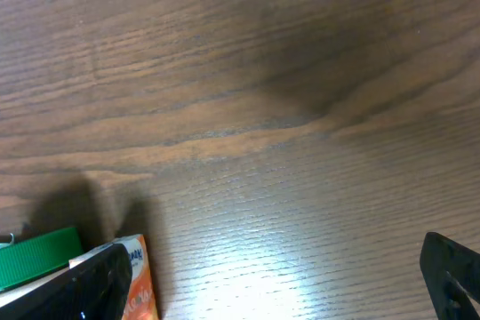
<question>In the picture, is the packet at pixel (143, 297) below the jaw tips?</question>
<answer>yes</answer>
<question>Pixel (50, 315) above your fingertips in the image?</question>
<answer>no</answer>
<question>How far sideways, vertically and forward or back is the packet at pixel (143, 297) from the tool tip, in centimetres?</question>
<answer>left: 9.1 cm, down: 10.6 cm, forward: 7.5 cm</answer>
